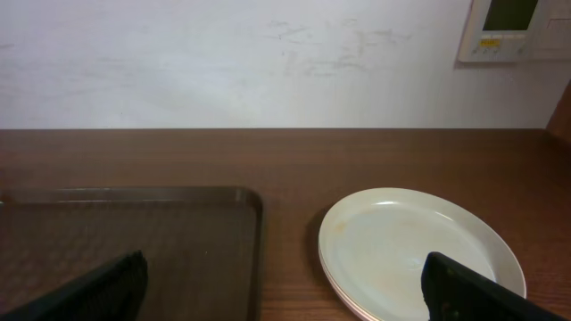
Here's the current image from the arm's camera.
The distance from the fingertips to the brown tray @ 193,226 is 28.8 cm.
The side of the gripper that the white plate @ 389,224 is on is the right.
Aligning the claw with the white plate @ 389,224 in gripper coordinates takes 12.9 cm right and 14.8 cm down.
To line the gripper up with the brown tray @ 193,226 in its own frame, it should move 11.2 cm left and 15.2 cm down.
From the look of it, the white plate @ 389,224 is 35.3 cm from the camera.
